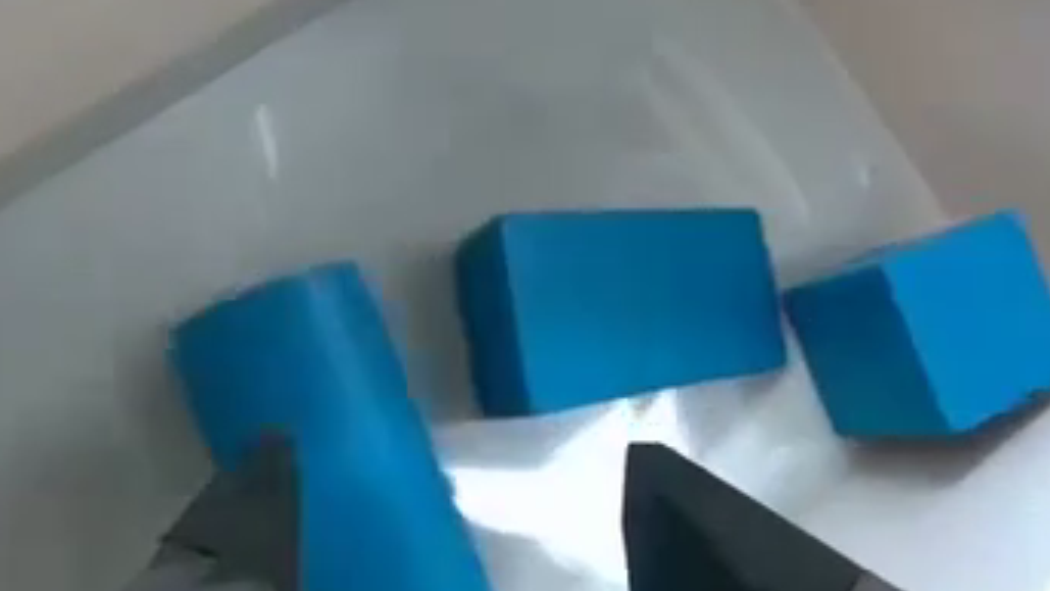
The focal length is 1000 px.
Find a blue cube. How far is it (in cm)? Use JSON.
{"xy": [935, 341], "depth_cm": 15.5}
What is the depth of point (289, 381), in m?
0.134
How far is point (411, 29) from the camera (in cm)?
17.2
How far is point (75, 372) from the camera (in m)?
0.149
